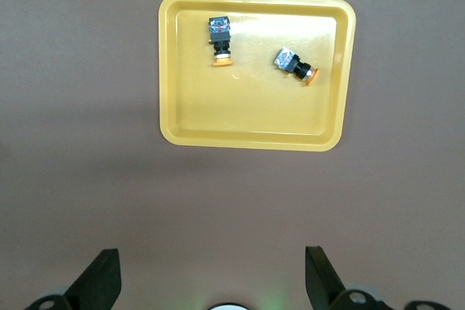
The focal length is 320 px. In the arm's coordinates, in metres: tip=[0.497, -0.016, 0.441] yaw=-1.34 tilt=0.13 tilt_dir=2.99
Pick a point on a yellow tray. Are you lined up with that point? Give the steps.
Yellow tray: pixel (246, 104)
Going straight down, the gripper lands at: (237, 114)
Offset right in the picture ≈ 0.019 m
Offset up in the picture ≈ 0.019 m
Picture right, in the arm's axes = (cos(yaw), sin(yaw)) = (cos(-1.34), sin(-1.34)) = (0.229, -0.973)
Picture up, in the arm's axes = (-sin(yaw), cos(yaw)) = (0.973, 0.229)
Move = offset right × picture right + offset up × picture up = 0.019 × (0.229, -0.973) + 0.019 × (0.973, 0.229) = (0.023, -0.014) m
New position = tip + move = (0.497, -0.016) + (0.023, -0.014) = (0.520, -0.030) m
Distance to move = √(0.023² + (-0.014)²) = 0.027 m
Lined up (within 0.02 m)? 0.027 ≥ 0.02, so no
